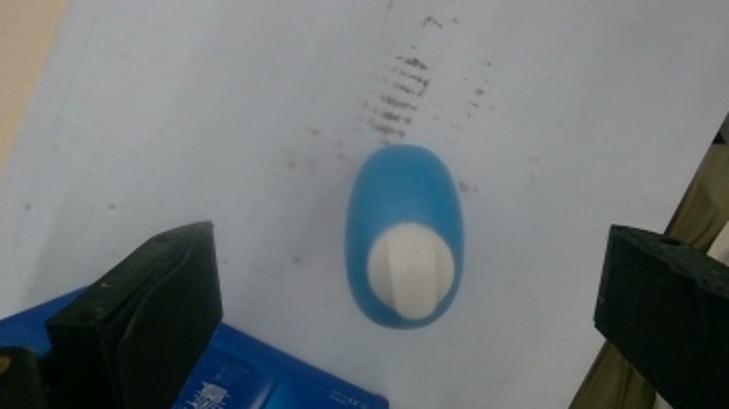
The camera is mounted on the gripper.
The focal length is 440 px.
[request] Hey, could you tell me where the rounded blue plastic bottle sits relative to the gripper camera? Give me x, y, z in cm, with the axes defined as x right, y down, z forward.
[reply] 1.6, 0.9, 16.6
